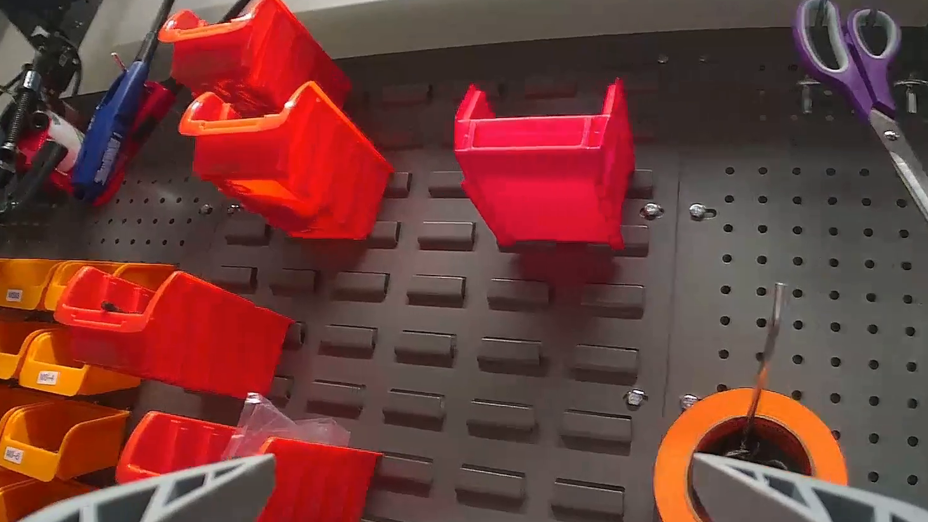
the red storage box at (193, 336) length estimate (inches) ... 6.9
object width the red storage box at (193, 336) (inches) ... 3.1
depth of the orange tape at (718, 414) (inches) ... 15.2
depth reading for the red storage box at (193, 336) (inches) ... 17.4
